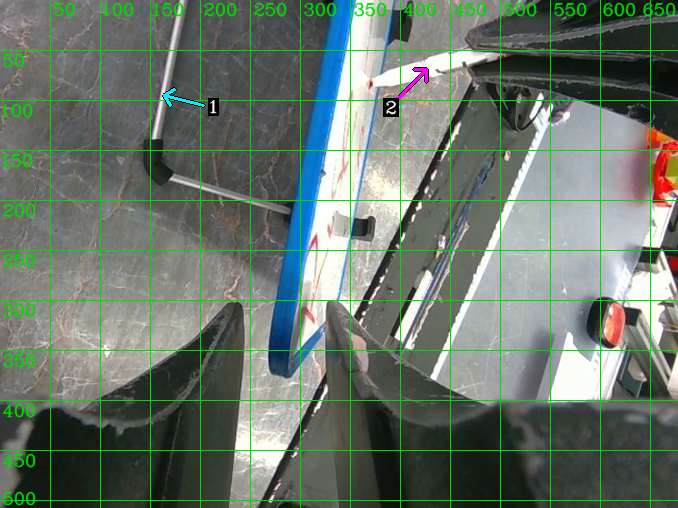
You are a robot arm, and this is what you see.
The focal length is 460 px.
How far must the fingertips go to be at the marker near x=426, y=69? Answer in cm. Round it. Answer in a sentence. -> The separation between the fingertips and the marker near x=426, y=69 measures 15 centimeters.
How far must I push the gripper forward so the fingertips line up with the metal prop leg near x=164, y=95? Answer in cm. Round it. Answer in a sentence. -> To be level with the metal prop leg near x=164, y=95, the gripper must still advance 15 centimeters.
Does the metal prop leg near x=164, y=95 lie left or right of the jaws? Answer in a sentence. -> The metal prop leg near x=164, y=95 is positioned to the gripper's left.
